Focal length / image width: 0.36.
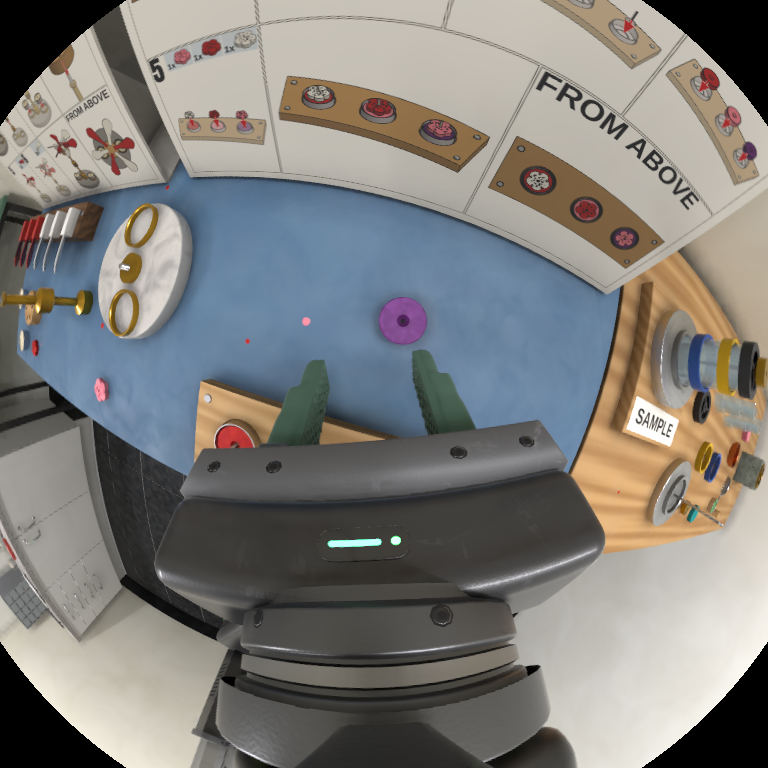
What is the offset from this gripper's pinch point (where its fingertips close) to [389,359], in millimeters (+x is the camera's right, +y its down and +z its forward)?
(13, -10, 45)

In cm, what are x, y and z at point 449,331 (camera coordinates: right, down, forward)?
(5.0, -4.0, 20.6)

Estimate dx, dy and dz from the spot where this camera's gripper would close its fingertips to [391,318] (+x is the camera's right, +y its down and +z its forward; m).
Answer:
(0.014, -0.038, 0.029)

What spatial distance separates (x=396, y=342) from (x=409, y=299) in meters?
0.032

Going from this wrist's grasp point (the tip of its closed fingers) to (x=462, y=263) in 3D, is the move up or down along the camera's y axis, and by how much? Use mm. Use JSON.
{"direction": "up", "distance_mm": 86}

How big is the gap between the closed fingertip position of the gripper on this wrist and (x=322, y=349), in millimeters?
60

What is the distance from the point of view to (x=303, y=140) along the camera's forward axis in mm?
138

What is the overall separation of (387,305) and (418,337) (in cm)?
3.2

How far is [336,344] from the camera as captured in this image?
0.677ft

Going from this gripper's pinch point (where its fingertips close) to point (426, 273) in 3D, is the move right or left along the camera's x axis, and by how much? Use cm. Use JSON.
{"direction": "right", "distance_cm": 4.1}

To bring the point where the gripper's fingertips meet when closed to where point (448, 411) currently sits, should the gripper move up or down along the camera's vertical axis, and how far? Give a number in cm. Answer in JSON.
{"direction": "down", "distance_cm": 1.9}

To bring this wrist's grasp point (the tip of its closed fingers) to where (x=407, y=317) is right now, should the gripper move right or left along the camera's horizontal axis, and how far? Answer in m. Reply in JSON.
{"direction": "right", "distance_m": 0.025}

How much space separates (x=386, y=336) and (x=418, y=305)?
0.032 m

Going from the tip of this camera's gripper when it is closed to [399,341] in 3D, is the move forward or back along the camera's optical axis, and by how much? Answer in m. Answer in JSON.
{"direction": "forward", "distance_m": 0.032}

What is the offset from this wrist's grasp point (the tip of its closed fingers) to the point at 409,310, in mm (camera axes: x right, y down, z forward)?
(27, -44, 29)

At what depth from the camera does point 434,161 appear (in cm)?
14.1

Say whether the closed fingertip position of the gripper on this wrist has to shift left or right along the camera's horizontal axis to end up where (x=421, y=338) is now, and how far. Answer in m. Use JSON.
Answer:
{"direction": "right", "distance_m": 0.037}

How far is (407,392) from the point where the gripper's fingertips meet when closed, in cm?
5.8

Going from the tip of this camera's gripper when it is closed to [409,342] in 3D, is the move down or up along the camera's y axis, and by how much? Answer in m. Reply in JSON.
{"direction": "up", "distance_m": 0.021}

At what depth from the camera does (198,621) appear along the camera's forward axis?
1.261 m
